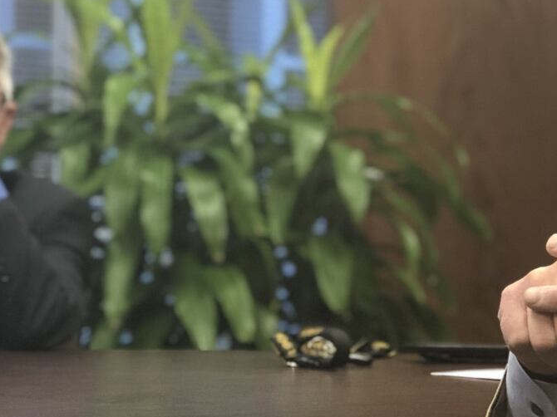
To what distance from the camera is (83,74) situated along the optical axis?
4496 mm

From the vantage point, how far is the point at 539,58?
5.37 m

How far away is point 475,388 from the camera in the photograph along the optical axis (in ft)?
6.30

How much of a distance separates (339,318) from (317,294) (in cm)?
11

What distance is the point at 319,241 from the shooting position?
4121 millimetres

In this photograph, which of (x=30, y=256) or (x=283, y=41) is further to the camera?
(x=283, y=41)

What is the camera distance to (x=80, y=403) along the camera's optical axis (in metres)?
1.65

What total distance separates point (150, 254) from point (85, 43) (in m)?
0.72

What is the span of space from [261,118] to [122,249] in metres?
0.58

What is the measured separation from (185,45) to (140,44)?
81 cm

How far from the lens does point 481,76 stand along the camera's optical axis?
5.28 m

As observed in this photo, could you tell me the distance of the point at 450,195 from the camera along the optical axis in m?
4.37

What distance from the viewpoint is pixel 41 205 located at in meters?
3.18

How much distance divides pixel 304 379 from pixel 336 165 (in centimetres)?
210

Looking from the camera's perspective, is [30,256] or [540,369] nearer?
[540,369]

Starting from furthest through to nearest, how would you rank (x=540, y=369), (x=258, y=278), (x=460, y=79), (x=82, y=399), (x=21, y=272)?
(x=460, y=79), (x=258, y=278), (x=21, y=272), (x=82, y=399), (x=540, y=369)

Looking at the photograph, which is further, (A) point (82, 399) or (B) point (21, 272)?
(B) point (21, 272)

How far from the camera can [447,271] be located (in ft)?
17.1

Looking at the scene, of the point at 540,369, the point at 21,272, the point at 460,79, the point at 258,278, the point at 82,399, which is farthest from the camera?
the point at 460,79

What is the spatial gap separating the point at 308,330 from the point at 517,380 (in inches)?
38.4

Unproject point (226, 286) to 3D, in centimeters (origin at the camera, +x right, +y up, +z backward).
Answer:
(-14, -21, -394)

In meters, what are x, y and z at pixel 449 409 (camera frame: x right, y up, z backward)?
(0.20, -0.23, -1.65)

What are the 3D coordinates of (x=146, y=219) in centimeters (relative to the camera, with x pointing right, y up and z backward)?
(-35, -3, -391)
